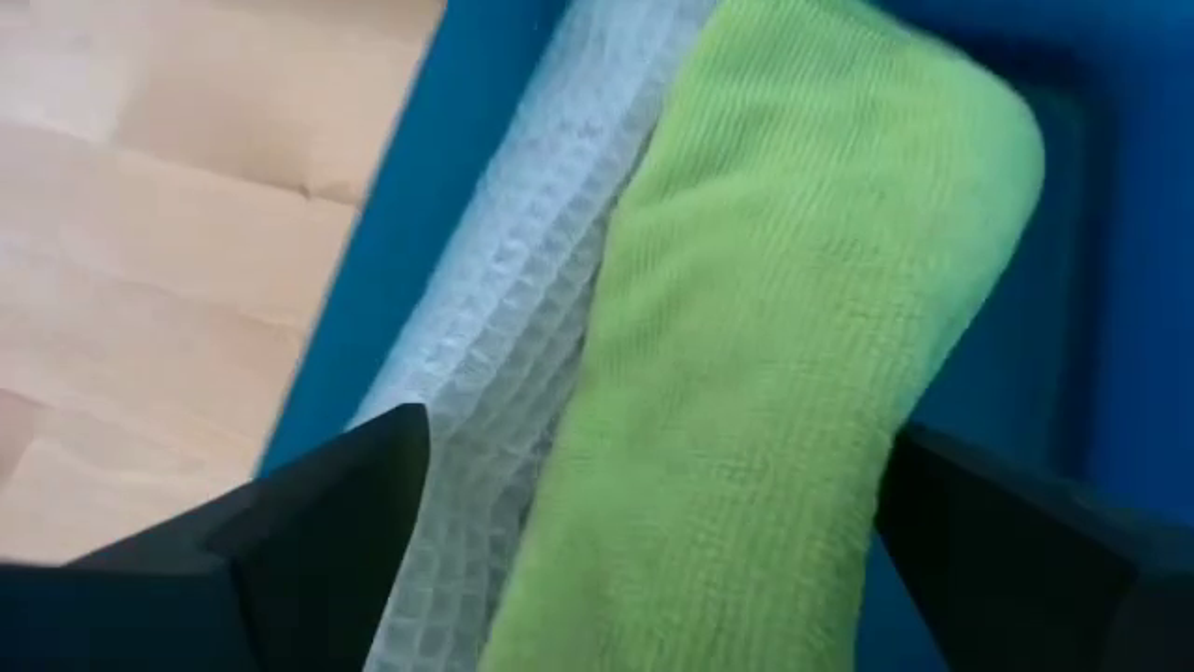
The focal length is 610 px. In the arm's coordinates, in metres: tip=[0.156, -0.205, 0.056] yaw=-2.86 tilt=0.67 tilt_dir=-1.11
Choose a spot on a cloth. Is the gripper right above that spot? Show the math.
Cloth: at (482, 361)
Spot straight below the gripper: (653, 439)
Offset right in the image ≈ -0.034 m
Offset up in the image ≈ 0.016 m
Image right, in the arm's axes = (cos(yaw), sin(yaw)) = (cos(-2.86), sin(-2.86)) = (-0.961, -0.278)
Image up, in the arm's axes = (-sin(yaw), cos(yaw)) = (0.278, -0.961)
Move = offset right · image right + offset up · image up = -0.034 · (-0.961, -0.278) + 0.016 · (0.278, -0.961) = (0.037, -0.006) m
Goal = tip + move = (0.156, -0.205) + (0.037, -0.006) = (0.193, -0.211) m
Length of the move = √(0.037² + (-0.006)²) = 0.037 m
Lined up (within 0.02 m)? 0.037 ≥ 0.02, so no
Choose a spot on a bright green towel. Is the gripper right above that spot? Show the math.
Bright green towel: at (765, 374)
Spot straight below the gripper: (653, 439)
Offset right in the image ≈ 0.019 m
Offset up in the image ≈ 0.009 m
Image right, in the arm's axes = (cos(yaw), sin(yaw)) = (cos(-2.86), sin(-2.86)) = (-0.961, -0.278)
Image up, in the arm's axes = (-sin(yaw), cos(yaw)) = (0.278, -0.961)
Move = offset right · image right + offset up · image up = 0.019 · (-0.961, -0.278) + 0.009 · (0.278, -0.961) = (-0.016, -0.014) m
Goal = tip + move = (0.156, -0.205) + (-0.016, -0.014) = (0.140, -0.219) m
Length of the move = √((-0.016)² + (-0.014)²) = 0.021 m
Lined up (within 0.02 m)? 0.021 ≥ 0.02, so no
